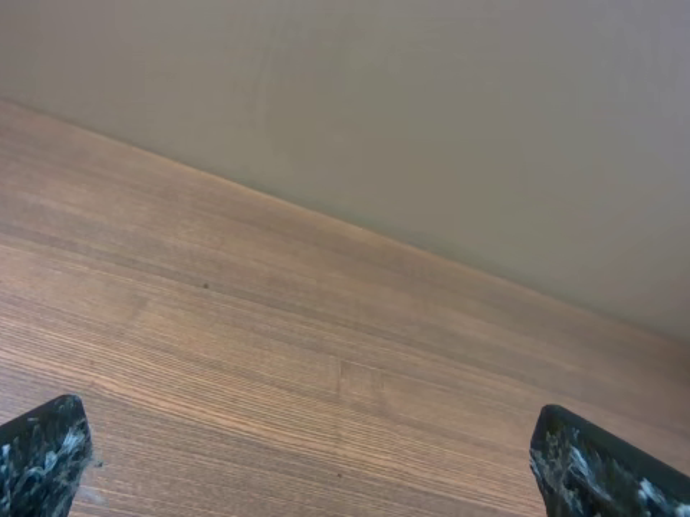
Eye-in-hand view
Relative to the camera, pixel x=427, y=270 sits at a depth of 60.6 cm.
Taking depth into account, pixel x=427, y=270 and pixel x=383, y=394 are 25.9 cm apart.
Measured from the camera, pixel x=147, y=217 is 45.2 cm away.
